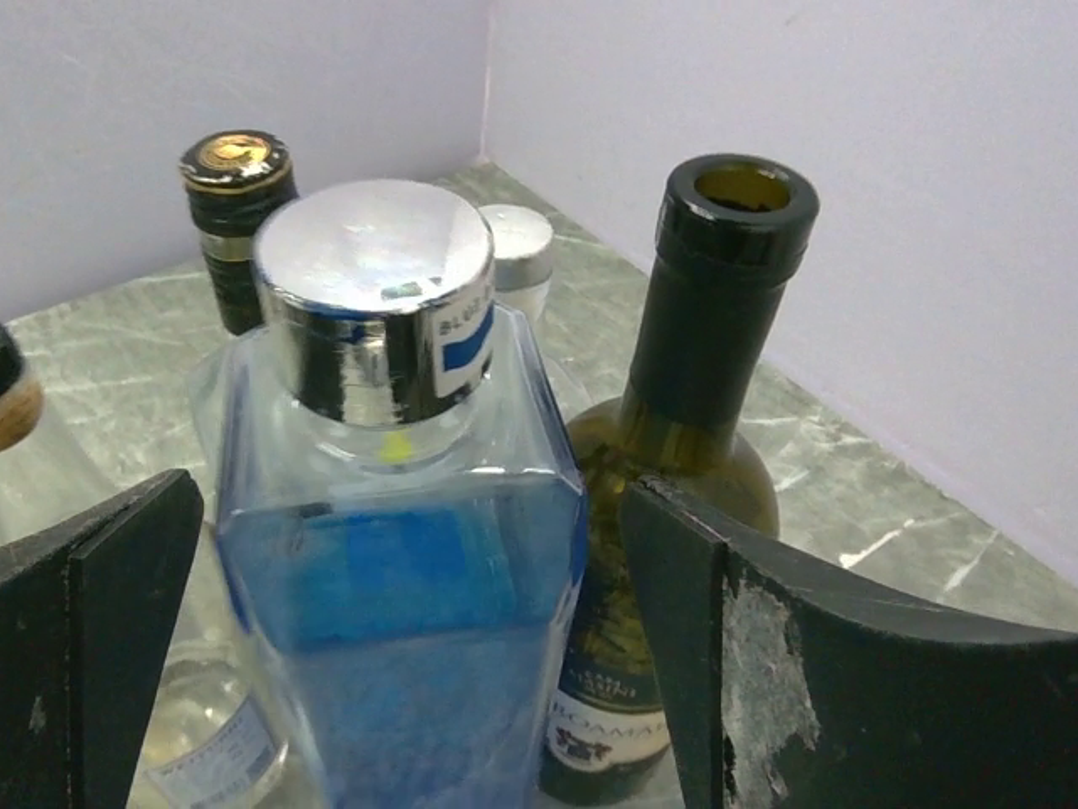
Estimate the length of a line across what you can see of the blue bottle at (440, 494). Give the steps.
Physical span ≈ 5.9 cm
Opposite edges: (218, 494), (583, 494)
Apparent span = 583 - 218 = 365 px
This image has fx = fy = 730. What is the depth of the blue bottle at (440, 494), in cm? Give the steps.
Depth = focal length · physical span / apparent span = 730 · 5.9 / 365 = 11.8 cm
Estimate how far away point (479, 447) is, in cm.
11.5
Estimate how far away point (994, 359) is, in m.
0.403
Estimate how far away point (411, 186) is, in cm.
11.1
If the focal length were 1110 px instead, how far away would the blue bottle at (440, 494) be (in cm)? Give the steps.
Depth = focal length · physical span / apparent span = 1110 · 5.9 / 365 = 17.9 cm
